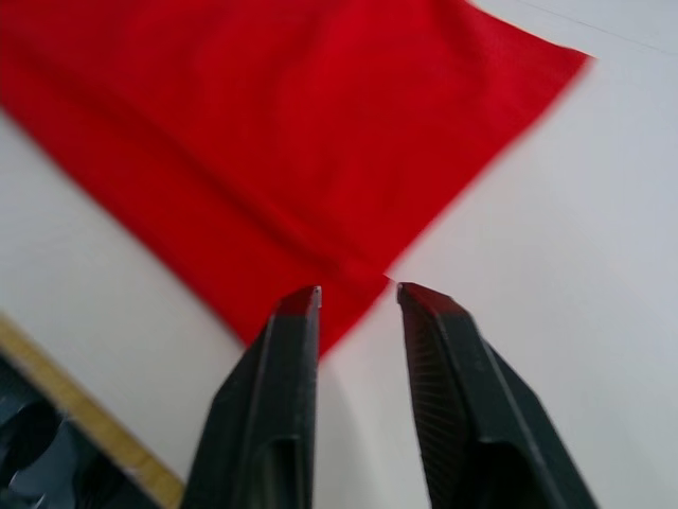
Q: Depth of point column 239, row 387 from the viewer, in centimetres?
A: About 6.4 cm.
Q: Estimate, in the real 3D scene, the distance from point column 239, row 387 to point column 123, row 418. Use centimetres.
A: About 8.3 cm.
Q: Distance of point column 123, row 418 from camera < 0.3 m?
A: Yes.
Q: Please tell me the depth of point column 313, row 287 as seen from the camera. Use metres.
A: About 0.094 m.
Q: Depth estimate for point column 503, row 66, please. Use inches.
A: About 9.5 in.
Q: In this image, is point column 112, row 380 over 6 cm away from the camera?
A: Yes.
